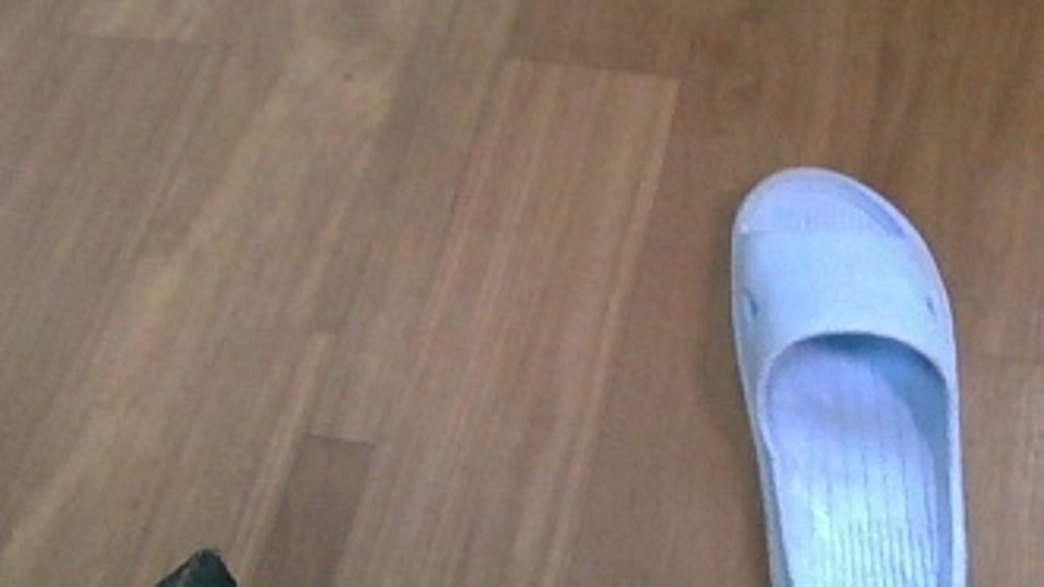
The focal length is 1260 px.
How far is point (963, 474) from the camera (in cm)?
57.3
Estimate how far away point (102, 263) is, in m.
0.662
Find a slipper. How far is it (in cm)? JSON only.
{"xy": [809, 386], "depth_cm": 57.5}
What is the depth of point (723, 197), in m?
0.645
